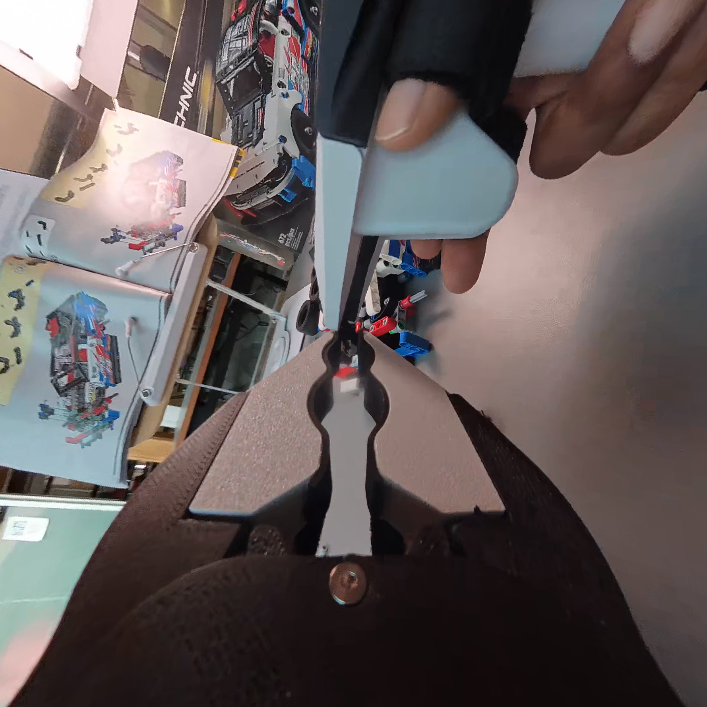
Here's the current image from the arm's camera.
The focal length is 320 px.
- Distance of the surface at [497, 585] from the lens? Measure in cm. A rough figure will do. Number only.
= 5
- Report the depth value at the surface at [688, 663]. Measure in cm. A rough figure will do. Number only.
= 9
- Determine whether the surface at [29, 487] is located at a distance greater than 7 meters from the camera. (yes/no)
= no
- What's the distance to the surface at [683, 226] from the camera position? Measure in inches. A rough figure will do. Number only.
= 5
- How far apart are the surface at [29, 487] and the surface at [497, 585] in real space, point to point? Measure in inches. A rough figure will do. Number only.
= 205
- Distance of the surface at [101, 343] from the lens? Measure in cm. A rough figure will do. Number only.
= 38
